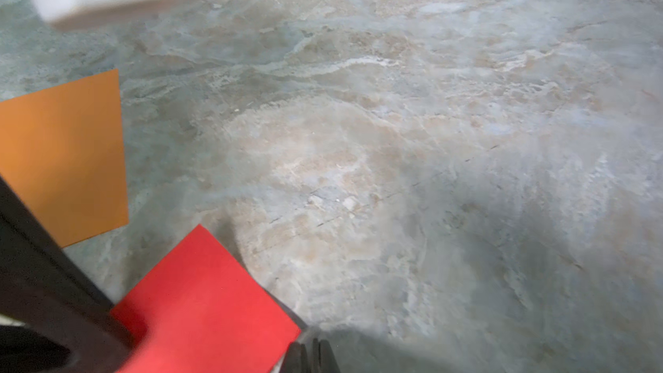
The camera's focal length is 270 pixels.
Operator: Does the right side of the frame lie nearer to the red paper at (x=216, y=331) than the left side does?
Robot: no
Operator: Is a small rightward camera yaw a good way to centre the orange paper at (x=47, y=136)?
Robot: no
